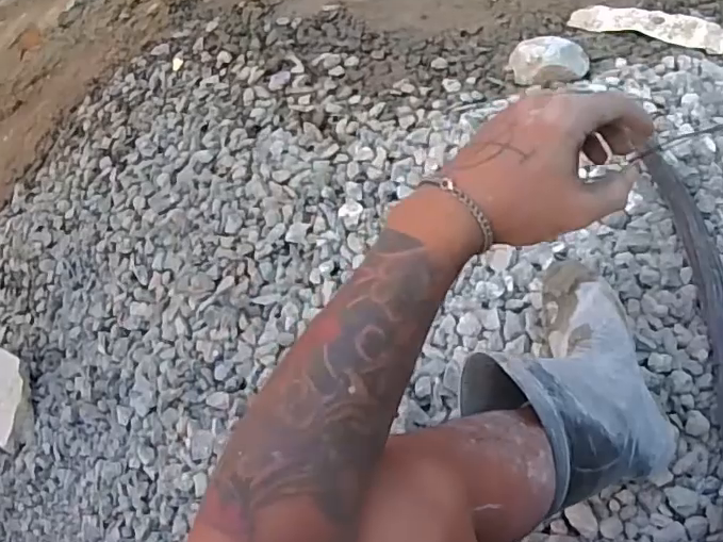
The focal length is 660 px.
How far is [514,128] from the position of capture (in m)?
0.328

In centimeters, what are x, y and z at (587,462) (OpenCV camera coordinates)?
(18.1, 15.6, 49.4)

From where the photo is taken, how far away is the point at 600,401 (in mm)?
549

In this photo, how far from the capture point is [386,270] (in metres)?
0.311

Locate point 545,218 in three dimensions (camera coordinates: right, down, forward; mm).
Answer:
(92, -27, 320)

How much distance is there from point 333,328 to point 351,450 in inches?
2.23

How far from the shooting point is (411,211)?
12.74 inches

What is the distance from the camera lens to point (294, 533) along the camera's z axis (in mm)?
272

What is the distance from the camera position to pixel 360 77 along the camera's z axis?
1.248 meters

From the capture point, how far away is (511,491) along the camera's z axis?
40.5cm

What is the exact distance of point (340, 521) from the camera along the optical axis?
284mm

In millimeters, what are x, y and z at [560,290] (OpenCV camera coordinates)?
(218, 21, 697)

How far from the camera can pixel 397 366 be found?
0.309 m
